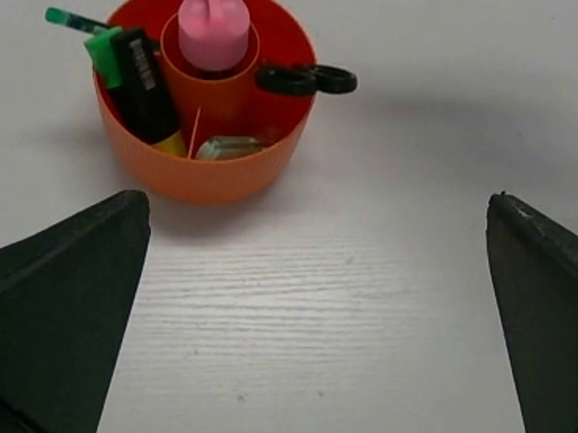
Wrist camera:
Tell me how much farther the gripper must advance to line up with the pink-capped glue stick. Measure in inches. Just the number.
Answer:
7.7
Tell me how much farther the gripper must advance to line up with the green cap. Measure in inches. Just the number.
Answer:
8.0
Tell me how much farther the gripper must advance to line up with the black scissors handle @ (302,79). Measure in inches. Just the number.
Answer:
7.4
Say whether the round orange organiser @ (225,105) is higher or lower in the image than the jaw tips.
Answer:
Higher.
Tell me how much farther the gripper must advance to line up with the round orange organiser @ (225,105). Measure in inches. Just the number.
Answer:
7.4
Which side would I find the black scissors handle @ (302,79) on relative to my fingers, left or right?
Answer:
left
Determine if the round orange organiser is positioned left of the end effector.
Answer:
Yes.
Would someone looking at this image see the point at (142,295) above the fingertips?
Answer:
No.
